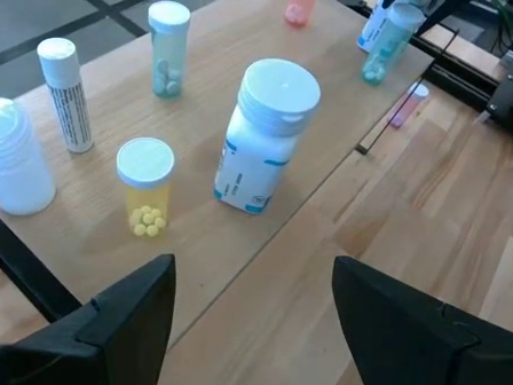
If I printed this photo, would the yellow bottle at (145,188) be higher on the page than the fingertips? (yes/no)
Yes.
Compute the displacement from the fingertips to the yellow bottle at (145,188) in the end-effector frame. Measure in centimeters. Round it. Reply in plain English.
Go 5cm left, 1cm up and 7cm forward.
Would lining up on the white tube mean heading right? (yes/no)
No
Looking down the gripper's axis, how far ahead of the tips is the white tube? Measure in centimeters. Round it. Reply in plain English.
About 11cm, forward only.
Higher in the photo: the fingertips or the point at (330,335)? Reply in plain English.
In the photo, the fingertips appear higher than the point at (330,335).
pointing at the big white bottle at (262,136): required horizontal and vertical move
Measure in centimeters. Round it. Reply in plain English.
Needs 1cm right and 3cm up to point at the big white bottle at (262,136).
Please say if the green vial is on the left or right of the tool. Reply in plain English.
Easy: left.
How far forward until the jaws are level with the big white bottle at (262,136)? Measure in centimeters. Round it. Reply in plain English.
I'd say 9cm.
